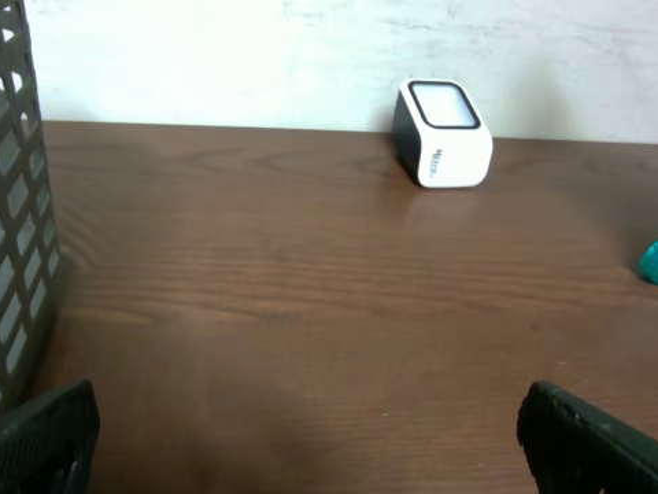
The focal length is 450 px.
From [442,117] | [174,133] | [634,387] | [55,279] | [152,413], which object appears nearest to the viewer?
[152,413]

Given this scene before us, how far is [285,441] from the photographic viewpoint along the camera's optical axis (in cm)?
24.7

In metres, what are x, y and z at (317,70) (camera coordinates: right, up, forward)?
(-0.015, 0.218, 0.551)

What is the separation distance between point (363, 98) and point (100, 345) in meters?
0.44

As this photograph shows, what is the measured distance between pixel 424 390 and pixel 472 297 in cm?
11.1

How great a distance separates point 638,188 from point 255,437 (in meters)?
0.58

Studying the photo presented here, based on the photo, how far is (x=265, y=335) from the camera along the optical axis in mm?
306

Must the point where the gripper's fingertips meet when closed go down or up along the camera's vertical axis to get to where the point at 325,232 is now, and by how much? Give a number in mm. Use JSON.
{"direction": "up", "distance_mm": 47}

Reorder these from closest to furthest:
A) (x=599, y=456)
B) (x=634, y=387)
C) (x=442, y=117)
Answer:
(x=599, y=456), (x=634, y=387), (x=442, y=117)

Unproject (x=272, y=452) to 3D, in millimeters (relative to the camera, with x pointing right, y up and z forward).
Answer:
(-31, -112, 241)

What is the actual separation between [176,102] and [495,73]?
41.5 cm

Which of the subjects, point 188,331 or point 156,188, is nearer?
point 188,331

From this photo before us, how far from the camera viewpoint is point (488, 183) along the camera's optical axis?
0.54m

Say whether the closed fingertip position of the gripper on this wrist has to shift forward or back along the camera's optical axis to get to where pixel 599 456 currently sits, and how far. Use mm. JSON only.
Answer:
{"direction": "back", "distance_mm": 22}

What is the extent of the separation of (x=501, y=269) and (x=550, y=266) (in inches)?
2.09

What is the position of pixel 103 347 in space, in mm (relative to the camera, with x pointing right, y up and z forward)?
(-144, -64, 276)

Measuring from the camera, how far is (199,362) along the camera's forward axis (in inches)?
10.98

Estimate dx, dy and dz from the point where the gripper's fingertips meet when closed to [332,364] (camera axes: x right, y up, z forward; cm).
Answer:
(0.8, -4.3, 19.9)

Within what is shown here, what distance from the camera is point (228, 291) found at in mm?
334

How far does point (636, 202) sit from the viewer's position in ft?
1.83

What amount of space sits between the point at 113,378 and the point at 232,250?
0.14 meters

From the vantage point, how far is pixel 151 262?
346 millimetres

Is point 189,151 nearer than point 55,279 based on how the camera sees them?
No

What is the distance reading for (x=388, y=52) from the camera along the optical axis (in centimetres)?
55.3

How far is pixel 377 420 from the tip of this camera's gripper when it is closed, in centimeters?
18.9

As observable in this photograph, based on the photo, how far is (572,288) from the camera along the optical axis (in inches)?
15.70

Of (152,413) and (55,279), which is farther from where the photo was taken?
(55,279)
